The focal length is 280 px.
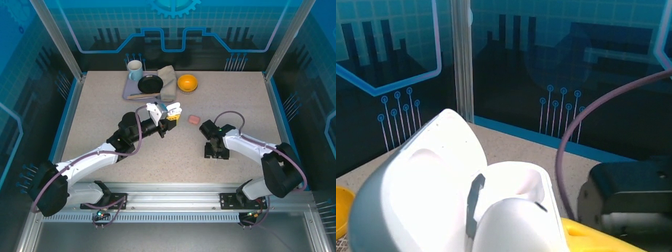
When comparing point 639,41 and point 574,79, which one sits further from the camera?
point 574,79

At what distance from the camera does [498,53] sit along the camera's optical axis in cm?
77.9

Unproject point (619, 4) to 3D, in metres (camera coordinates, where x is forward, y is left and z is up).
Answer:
(0.578, -0.239, 0.252)

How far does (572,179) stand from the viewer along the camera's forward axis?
1.952 feet

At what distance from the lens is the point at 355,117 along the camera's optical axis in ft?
1.986

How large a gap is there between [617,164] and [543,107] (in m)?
0.567

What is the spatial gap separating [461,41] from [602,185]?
0.692 m

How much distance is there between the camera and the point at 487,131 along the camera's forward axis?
2.592 feet

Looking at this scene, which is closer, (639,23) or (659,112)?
(639,23)

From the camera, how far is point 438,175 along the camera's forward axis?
2.54 inches

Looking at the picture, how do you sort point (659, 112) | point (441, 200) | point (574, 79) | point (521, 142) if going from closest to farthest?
point (441, 200), point (659, 112), point (574, 79), point (521, 142)

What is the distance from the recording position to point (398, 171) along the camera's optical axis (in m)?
0.053

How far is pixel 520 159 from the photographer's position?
66.4cm

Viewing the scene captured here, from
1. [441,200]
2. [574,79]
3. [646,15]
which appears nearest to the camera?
[441,200]

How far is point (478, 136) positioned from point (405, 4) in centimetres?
36.0

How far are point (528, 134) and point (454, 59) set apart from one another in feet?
0.997

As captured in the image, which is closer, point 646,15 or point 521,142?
point 646,15

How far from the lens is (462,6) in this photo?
753mm

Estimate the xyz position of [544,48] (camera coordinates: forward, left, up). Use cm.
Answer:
(70.2, -10.2, 19.3)

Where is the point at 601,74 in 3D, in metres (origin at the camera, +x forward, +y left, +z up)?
(0.652, -0.225, 0.120)

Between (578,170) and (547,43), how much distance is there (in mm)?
316

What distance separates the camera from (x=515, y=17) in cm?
71.2

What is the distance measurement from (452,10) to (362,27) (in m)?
0.266
